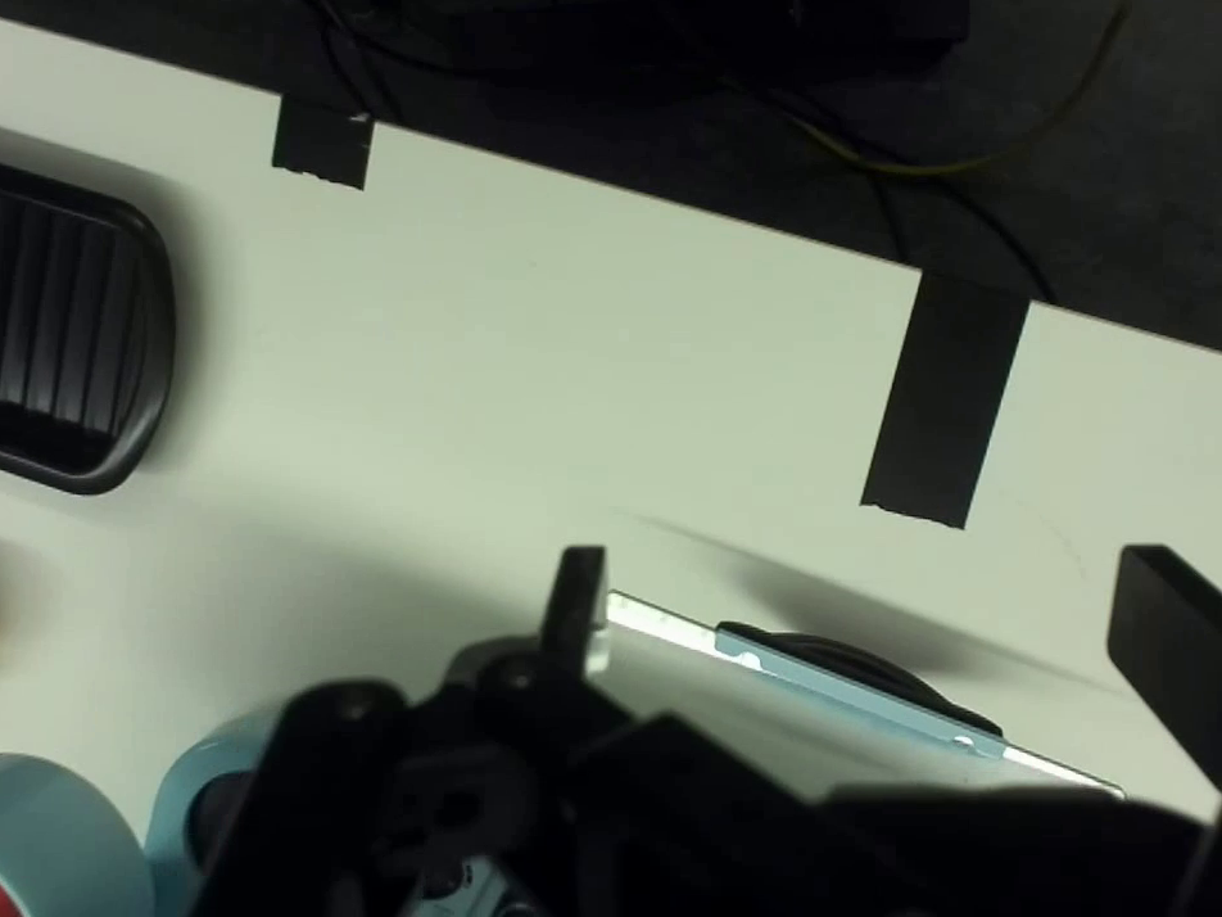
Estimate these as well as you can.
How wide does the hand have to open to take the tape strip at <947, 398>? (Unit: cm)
5.0 cm
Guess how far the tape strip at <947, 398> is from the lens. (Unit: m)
0.437 m
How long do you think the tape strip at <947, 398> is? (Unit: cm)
11.2 cm
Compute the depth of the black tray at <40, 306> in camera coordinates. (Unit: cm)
49.6 cm
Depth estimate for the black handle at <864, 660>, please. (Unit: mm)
460 mm
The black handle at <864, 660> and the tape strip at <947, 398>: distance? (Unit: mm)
133 mm
